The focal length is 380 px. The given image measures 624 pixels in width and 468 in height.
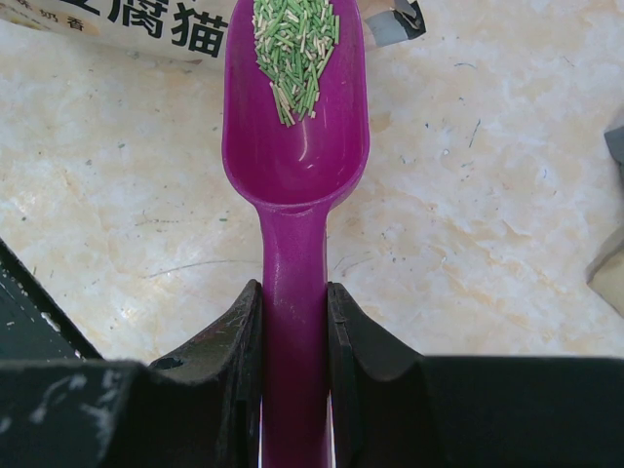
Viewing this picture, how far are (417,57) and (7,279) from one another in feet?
1.165

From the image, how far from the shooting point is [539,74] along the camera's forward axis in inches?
12.01

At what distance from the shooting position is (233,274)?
289 mm

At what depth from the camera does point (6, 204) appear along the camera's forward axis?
0.925 ft

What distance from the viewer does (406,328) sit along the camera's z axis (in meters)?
0.295

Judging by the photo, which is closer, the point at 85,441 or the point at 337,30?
the point at 85,441

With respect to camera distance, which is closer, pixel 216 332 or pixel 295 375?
pixel 216 332

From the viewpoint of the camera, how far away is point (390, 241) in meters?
0.296

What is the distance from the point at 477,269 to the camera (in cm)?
29.9

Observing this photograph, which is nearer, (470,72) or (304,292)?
(304,292)

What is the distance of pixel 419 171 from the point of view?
0.978 ft

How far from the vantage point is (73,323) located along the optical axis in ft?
0.926

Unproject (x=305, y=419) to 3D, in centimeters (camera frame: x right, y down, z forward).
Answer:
(-0.2, 5.8, 12.2)

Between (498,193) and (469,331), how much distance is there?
11.1cm

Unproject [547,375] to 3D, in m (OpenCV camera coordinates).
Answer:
(0.021, 0.012, 0.034)

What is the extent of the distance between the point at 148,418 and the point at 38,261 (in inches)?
12.10

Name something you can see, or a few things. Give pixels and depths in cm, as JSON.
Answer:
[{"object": "magenta scoop", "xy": [297, 166], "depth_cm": 17.0}]

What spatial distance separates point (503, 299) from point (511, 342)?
3.4 cm
